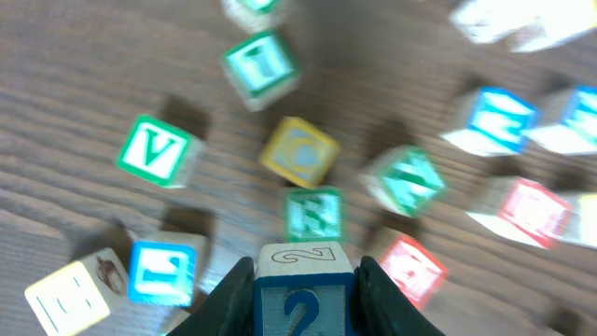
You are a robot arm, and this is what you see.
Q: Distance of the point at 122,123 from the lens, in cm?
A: about 18.3 centimeters
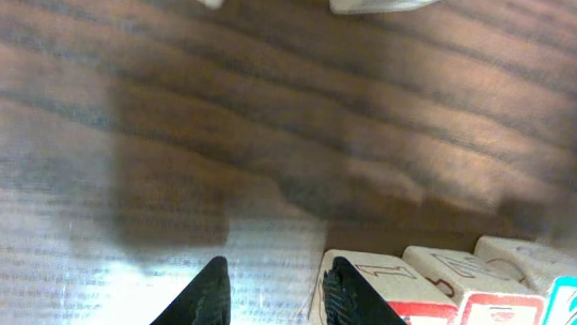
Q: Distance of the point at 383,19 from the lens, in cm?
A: about 10.7 centimeters
